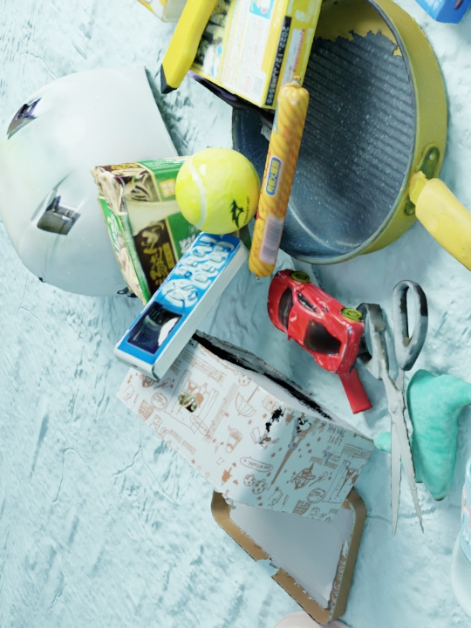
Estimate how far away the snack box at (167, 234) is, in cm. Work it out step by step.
Endpoints: (98, 197), (258, 197)
True span ~ 13.5 cm
Apparent span = 258 - 98 = 160 px
Focal length ~ 800 px
Distance = focal length * true span / apparent span = 800 * 13.5 / 160 = 67.5 cm
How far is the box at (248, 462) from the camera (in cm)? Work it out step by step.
Endpoints: (128, 371), (345, 607)
True span ~ 26.8 cm
Apparent span = sqrt((345 - 128)**2 + (607 - 371)**2) = 321 px
Distance = focal length * true span / apparent span = 800 * 26.8 / 321 = 66.8 cm
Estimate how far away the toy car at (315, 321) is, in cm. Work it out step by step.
Endpoints: (269, 285), (357, 356)
True span ~ 8.7 cm
Apparent span = sqrt((357 - 269)**2 + (356 - 285)**2) = 113 px
Distance = focal length * true span / apparent span = 800 * 8.7 / 113 = 61.6 cm
